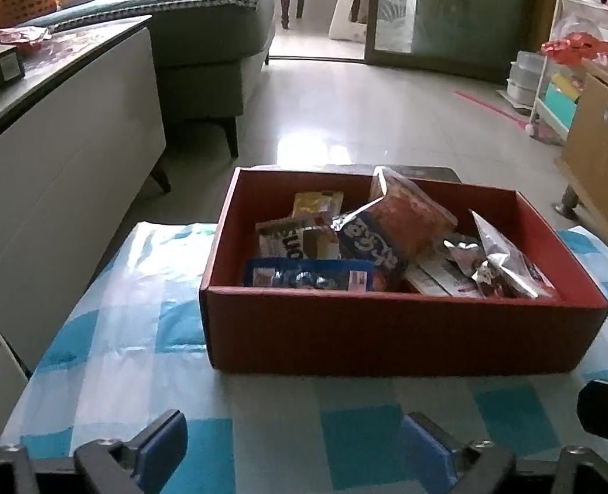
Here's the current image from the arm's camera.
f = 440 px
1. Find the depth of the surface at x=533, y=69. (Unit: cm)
140.9 cm.
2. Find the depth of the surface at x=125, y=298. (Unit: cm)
34.2 cm.
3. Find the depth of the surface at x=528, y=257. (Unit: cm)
37.3 cm.
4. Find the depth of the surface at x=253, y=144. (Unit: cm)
114.2 cm.
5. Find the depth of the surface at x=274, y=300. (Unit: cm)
24.5 cm.
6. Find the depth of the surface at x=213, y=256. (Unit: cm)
27.2 cm.
